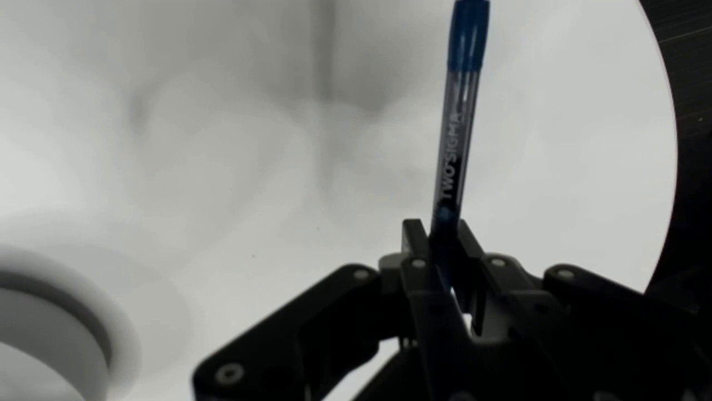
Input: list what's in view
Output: pen, black gripper, white round surface, white ring-shaped object, dark floor
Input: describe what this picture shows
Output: A black gripper holds a blue-capped pen with TWO SIGMA printed on it over a round white surface, with part of a white circular object at the lower left.
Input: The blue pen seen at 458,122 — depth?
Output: 136 millimeters.
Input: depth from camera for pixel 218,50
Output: 234 millimeters.
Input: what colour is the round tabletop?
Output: The round tabletop is white.
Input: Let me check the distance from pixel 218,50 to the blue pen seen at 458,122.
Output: 161 millimeters.
